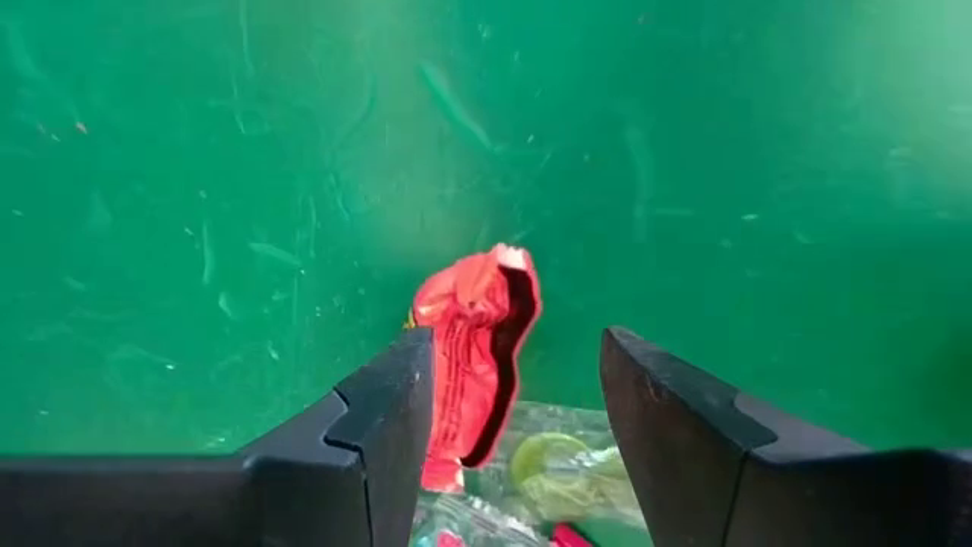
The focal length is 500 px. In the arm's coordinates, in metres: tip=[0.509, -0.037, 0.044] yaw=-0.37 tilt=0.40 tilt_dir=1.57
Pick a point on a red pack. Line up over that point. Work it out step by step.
Red pack: at (477, 301)
Going straight down, the gripper lands at: (540, 331)
Offset right in the picture ≈ -0.016 m
Offset up in the picture ≈ 0.010 m
Picture right, in the arm's axes = (cos(yaw), sin(yaw)) = (cos(-0.37), sin(-0.37)) = (0.932, -0.362)
Picture up, in the arm's axes = (-sin(yaw), cos(yaw)) = (0.362, 0.932)
Move = offset right * picture right + offset up * picture up = -0.016 * (0.932, -0.362) + 0.010 * (0.362, 0.932) = (-0.011, 0.015) m
Goal = tip + move = (0.509, -0.037) + (-0.011, 0.015) = (0.498, -0.022) m
Length of the move = sqrt((-0.011)^2 + 0.015^2) = 0.019 m
Lined up to begin with (within 0.02 m)? 0.019 < 0.02, so yes
